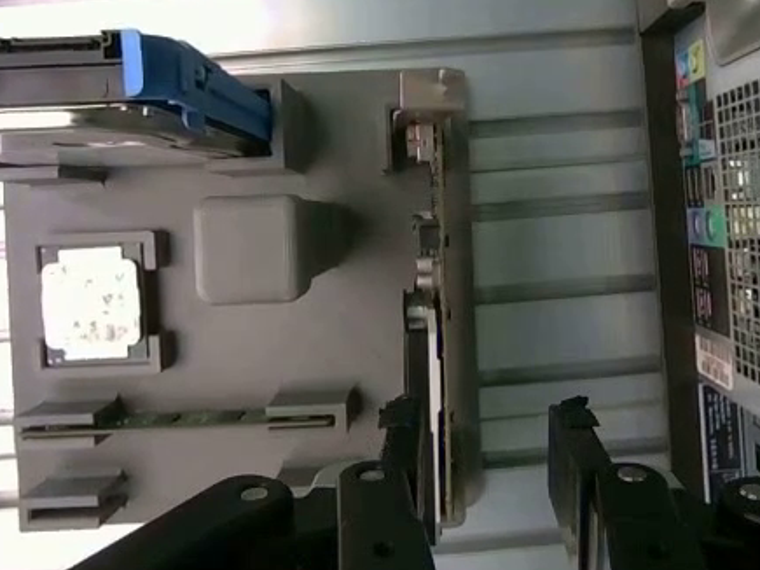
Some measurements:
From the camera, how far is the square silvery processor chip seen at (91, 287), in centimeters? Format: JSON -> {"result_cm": 30}
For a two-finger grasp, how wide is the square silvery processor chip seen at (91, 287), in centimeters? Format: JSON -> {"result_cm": 4}
